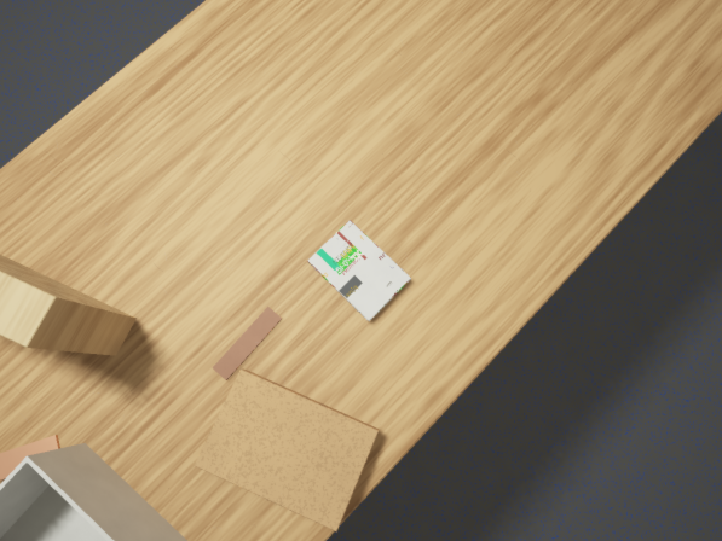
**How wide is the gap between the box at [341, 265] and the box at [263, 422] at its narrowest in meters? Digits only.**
0.10

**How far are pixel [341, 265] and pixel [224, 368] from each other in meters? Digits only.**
0.17

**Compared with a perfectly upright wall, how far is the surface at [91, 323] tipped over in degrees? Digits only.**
0

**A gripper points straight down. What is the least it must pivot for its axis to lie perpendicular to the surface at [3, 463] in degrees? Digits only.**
0

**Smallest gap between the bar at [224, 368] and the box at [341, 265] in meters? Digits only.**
0.06

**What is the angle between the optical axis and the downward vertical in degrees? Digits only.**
11

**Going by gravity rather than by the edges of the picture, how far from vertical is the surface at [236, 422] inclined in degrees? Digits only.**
90

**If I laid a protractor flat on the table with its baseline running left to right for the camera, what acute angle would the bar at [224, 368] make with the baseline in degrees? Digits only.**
49

